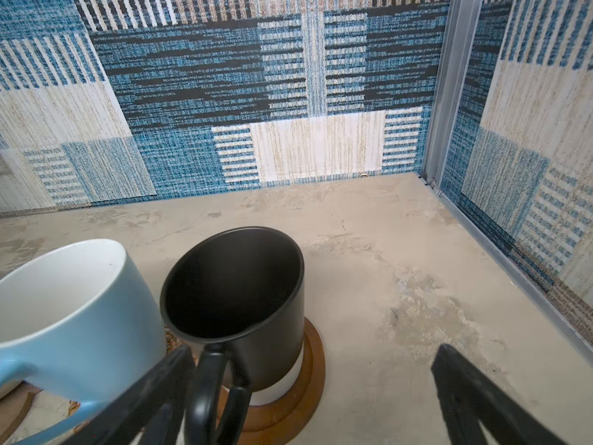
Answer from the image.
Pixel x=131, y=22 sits 386 mm from the camera.
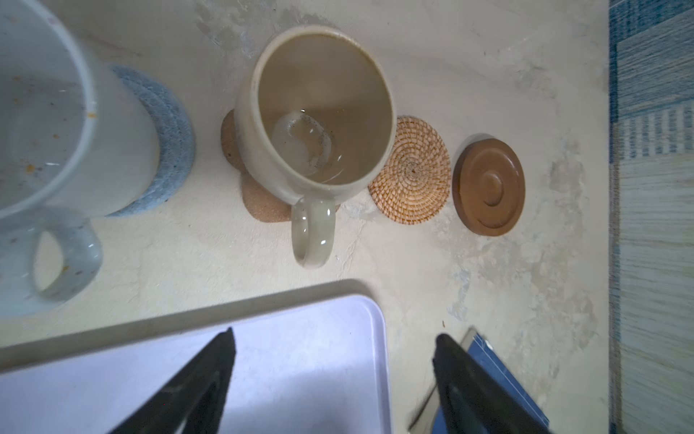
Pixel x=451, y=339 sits 85 mm from the camera.
